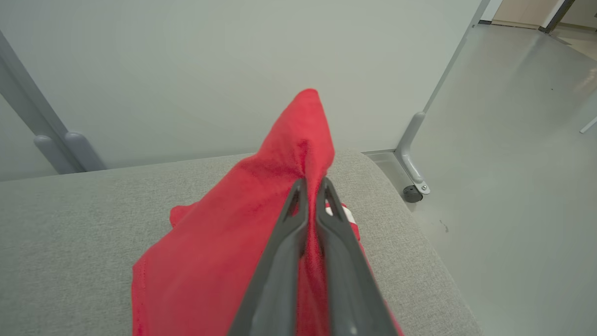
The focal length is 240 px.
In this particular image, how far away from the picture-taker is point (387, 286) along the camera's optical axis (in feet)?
0.892

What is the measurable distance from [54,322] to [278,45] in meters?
0.549

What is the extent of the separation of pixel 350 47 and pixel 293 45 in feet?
0.457

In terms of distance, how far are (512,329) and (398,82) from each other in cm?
65.8

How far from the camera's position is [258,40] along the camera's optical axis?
0.512 meters

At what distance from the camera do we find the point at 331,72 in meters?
0.609

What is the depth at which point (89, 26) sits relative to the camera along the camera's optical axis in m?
0.420

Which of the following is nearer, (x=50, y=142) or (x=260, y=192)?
(x=260, y=192)

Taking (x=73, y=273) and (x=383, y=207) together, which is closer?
(x=73, y=273)

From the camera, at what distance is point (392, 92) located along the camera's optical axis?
69.4 cm

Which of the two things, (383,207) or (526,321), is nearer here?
(383,207)

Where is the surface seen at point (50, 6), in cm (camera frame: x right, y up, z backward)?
(-42.1, 27.4, -38.4)

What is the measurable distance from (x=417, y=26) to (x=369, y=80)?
0.163m

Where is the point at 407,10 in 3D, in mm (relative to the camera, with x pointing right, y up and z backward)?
(236, 341, -508)

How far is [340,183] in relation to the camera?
374 millimetres

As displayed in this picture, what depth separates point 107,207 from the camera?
11.73 inches

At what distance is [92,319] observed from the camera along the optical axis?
0.215m
